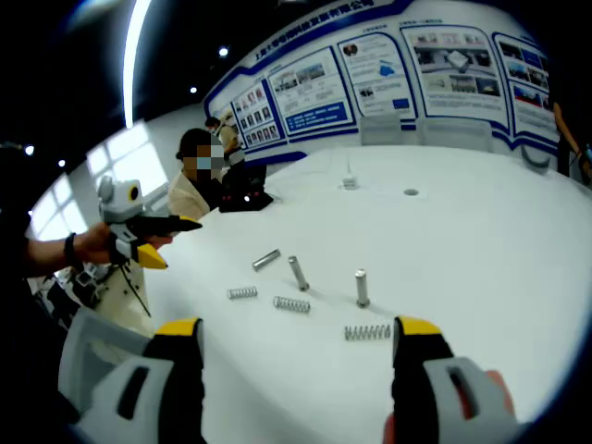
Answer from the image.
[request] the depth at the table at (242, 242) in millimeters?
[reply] 445 mm.
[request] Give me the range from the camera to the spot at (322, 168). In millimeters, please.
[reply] 788 mm.
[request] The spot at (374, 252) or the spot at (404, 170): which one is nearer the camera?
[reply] The spot at (374, 252).
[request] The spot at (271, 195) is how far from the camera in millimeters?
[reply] 662 mm.
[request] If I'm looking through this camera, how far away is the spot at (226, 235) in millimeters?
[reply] 508 mm.
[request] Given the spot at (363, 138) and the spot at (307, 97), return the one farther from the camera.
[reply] The spot at (307, 97).
